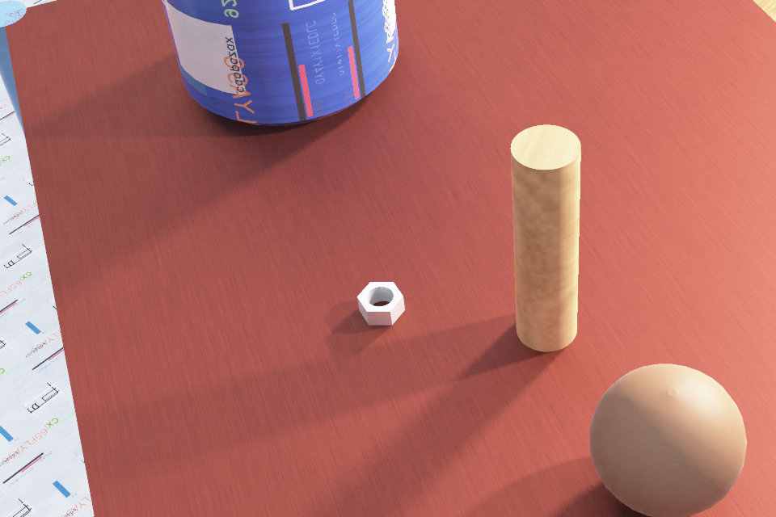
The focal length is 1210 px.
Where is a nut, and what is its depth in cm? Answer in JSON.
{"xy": [381, 295], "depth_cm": 39.1}
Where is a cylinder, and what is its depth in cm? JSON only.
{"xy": [546, 235], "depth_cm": 33.7}
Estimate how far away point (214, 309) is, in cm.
39.8
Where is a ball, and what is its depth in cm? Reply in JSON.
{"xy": [668, 441], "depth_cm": 30.0}
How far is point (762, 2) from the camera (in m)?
1.30
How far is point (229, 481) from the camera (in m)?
0.35
